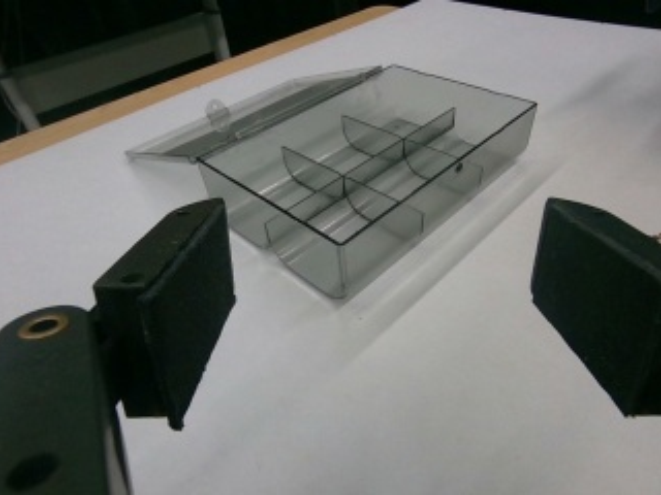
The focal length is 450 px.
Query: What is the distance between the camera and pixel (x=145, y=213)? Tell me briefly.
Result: The range from the camera to pixel (x=145, y=213) is 0.31 m.
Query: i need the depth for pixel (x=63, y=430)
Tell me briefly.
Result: Looking through the camera, pixel (x=63, y=430) is about 0.05 m away.
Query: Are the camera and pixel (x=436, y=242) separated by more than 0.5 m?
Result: Nope.
